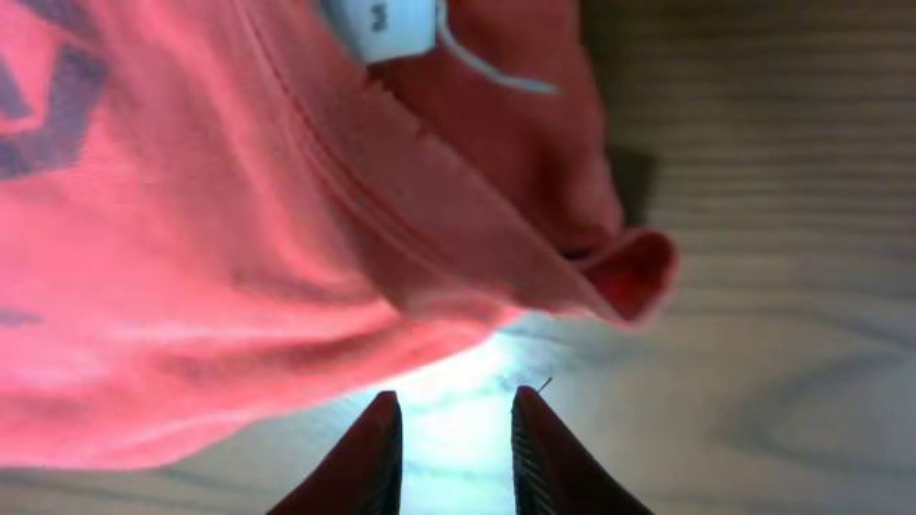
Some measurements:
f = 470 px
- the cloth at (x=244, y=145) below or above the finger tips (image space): Above
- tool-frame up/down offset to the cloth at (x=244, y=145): Up: 48 millimetres
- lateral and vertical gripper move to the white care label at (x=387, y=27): Left: 16 millimetres / up: 75 millimetres
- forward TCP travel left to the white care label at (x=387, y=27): 52 millimetres
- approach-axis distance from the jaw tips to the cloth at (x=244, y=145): 44 millimetres
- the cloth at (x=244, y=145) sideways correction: Left: 52 millimetres
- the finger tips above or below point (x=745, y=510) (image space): Above
